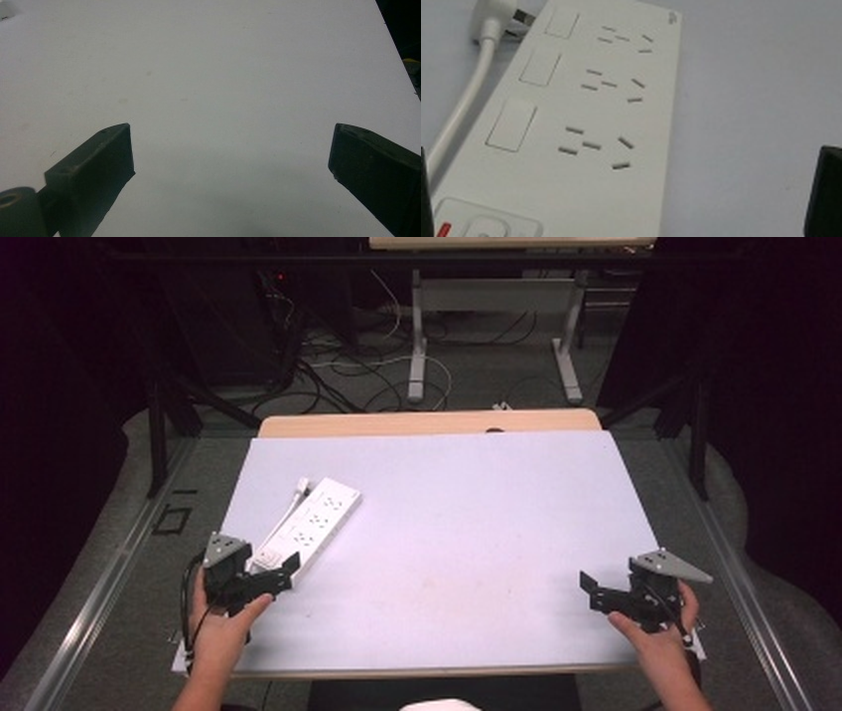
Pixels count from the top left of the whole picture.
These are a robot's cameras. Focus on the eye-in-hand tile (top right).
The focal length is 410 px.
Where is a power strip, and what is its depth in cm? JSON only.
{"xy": [570, 168], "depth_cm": 16.8}
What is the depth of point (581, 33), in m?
0.234
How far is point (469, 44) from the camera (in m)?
0.252
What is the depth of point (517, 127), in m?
0.178
